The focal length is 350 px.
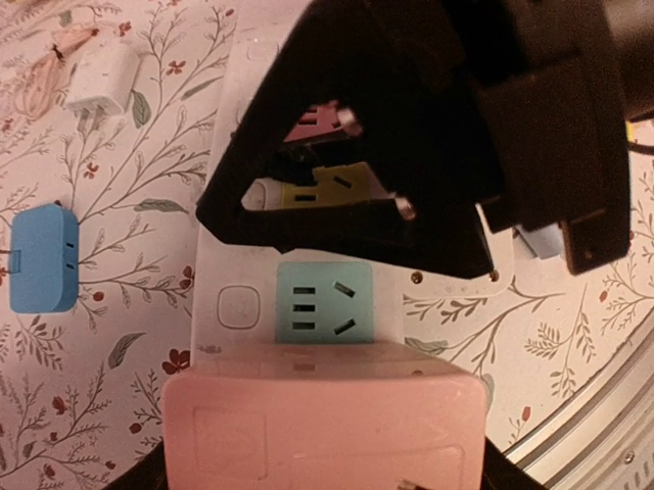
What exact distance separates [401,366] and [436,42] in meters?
0.06

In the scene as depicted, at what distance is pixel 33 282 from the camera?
15.5 centimetres

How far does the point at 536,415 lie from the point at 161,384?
0.679ft

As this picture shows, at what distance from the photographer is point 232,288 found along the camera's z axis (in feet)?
0.37

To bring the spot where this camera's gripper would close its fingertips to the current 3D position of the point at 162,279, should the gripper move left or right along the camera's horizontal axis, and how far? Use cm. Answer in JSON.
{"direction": "left", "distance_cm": 8.6}

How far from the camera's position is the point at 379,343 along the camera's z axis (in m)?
0.10

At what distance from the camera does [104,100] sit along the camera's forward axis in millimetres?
171

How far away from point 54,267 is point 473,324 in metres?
0.23

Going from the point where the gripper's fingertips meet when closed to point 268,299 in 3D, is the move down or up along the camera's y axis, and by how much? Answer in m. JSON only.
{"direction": "up", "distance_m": 0.032}

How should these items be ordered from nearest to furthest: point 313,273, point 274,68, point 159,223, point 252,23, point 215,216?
point 274,68
point 215,216
point 313,273
point 252,23
point 159,223

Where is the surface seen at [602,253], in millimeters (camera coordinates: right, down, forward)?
(51, 2, 49)

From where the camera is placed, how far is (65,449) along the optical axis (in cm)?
15.0

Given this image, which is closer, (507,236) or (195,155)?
(507,236)

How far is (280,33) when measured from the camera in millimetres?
151

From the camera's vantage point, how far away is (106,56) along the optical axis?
170 mm

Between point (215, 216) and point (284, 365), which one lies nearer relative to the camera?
point (284, 365)

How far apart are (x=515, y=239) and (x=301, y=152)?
0.13 metres

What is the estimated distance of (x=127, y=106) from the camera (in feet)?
0.63

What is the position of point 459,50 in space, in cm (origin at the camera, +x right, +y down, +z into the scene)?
(1.8, -2.6, 4.0)

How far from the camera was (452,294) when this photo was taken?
160 millimetres

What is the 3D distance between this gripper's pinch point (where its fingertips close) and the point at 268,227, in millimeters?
58

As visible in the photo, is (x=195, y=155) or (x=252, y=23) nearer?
(x=252, y=23)

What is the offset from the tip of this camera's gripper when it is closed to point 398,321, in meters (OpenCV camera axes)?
(0.025, -0.024, 0.022)

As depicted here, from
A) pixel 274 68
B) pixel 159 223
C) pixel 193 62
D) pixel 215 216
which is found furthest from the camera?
pixel 193 62

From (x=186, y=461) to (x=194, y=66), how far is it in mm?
220

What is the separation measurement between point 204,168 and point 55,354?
149mm

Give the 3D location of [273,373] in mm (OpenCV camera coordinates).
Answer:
(-9, 24, 59)
